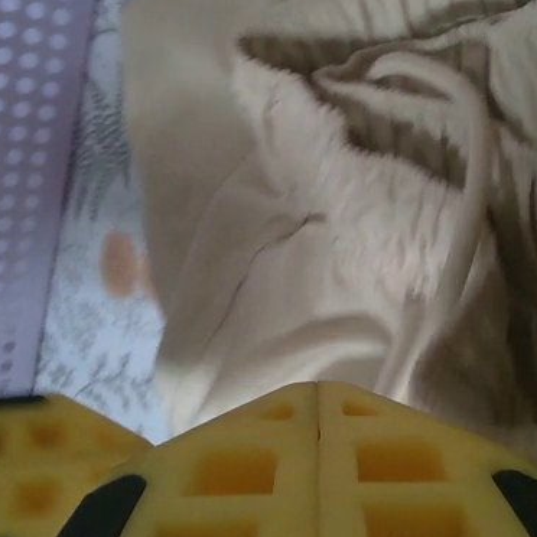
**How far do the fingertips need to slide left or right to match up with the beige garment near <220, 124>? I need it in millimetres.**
left by 38

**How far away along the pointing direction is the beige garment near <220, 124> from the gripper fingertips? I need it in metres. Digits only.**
0.159

